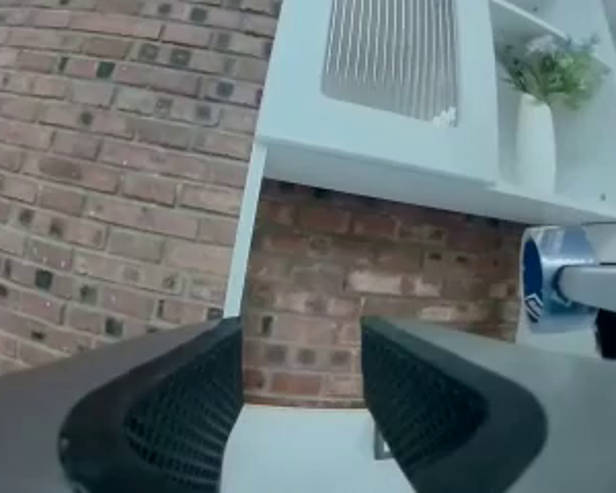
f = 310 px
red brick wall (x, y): 37,105
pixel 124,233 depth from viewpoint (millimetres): 583
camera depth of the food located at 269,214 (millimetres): no food in this image
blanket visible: no
